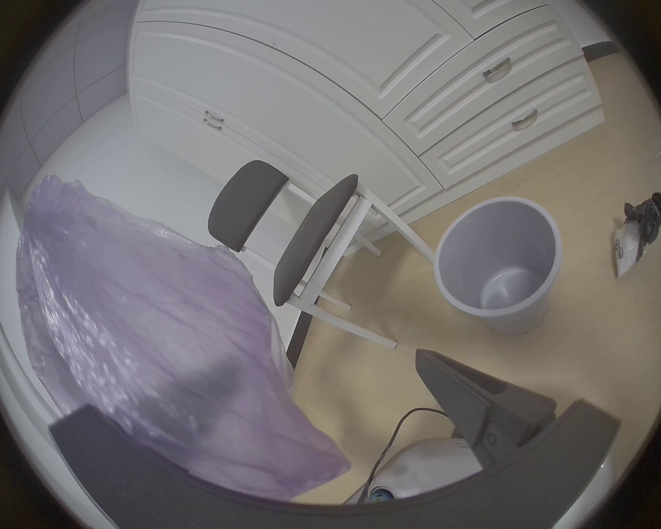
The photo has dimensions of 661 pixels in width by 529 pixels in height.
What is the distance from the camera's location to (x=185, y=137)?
663 mm

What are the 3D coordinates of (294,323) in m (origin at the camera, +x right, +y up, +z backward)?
(-0.240, -0.394, -1.158)

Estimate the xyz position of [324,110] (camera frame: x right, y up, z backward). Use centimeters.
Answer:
(-2.1, 53.1, -49.4)

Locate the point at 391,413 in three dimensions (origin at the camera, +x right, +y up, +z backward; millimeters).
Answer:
(187, -454, -430)

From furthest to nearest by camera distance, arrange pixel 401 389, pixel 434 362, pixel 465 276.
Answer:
pixel 401 389, pixel 465 276, pixel 434 362

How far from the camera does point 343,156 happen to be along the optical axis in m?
0.640

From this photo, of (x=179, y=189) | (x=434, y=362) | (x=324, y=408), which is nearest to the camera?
(x=434, y=362)

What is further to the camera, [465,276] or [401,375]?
[401,375]

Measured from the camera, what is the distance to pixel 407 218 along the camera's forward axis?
818mm

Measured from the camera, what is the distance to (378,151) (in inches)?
22.79

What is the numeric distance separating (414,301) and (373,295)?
240 mm

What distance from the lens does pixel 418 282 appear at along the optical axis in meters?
0.623

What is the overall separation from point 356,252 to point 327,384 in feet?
2.605

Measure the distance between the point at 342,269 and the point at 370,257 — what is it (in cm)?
27.0

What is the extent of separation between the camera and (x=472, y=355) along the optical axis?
0.347 meters

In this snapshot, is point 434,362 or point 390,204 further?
point 390,204

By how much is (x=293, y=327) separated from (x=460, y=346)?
98.6cm

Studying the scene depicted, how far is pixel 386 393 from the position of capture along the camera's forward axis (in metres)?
0.488

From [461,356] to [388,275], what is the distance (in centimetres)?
47.0

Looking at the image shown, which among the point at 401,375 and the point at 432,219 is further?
the point at 432,219

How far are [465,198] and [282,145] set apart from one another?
789 millimetres

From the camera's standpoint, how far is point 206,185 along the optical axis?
2.909 ft

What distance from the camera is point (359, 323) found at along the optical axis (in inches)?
31.26
